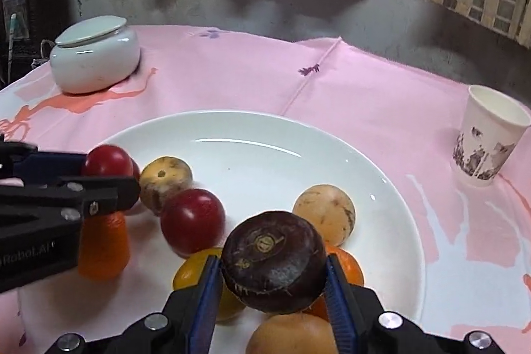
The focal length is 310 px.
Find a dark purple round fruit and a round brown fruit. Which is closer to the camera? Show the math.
Dark purple round fruit: at (274, 256), depth ~ 10.9 cm
Round brown fruit: at (324, 207), depth ~ 18.3 cm
Compare the depths: 10.9 < 18.3
Closer: dark purple round fruit
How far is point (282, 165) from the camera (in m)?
0.245
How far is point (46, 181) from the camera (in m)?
0.131
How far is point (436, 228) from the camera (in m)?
0.217
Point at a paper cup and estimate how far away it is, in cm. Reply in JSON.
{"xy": [494, 120], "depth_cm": 20.9}
